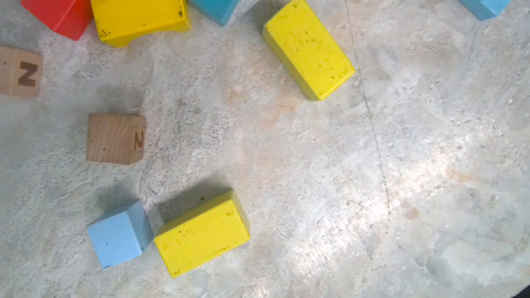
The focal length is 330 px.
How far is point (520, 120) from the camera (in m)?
0.235
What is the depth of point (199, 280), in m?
0.244
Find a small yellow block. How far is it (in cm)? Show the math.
Pixel: (138, 8)
Edges: (95, 23), (184, 0)
Size in pixels = √((184 - 95)² + (23 - 0)²) = 92 px
Actual size ≈ 5.8 cm
Distance = focal length × actual size / size in pixels = 330 × 5.8 / 92 = 20.8 cm
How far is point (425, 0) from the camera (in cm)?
23.0
